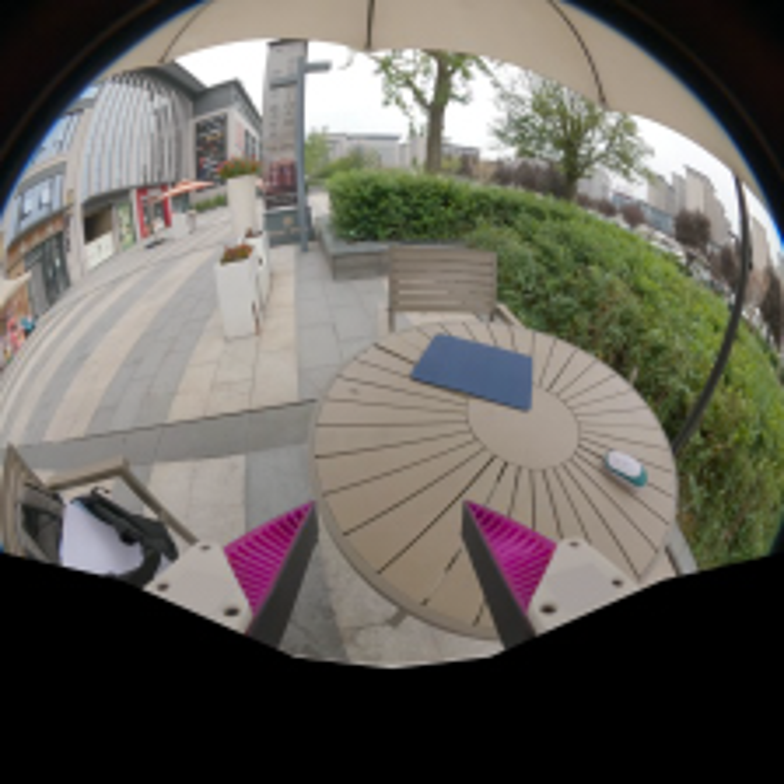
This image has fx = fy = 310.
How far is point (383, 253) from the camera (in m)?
3.06
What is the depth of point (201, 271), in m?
3.68
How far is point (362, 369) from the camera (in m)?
0.66
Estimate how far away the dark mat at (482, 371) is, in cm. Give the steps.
Physical size ≈ 25.6 cm
Edges: (421, 354), (528, 384)
Size in the image = sqrt((528 - 421)^2 + (384 - 354)^2) = 111 px
Distance from the camera = focal length * physical size / size in the image = 310 * 25.6 / 111 = 71.5 cm
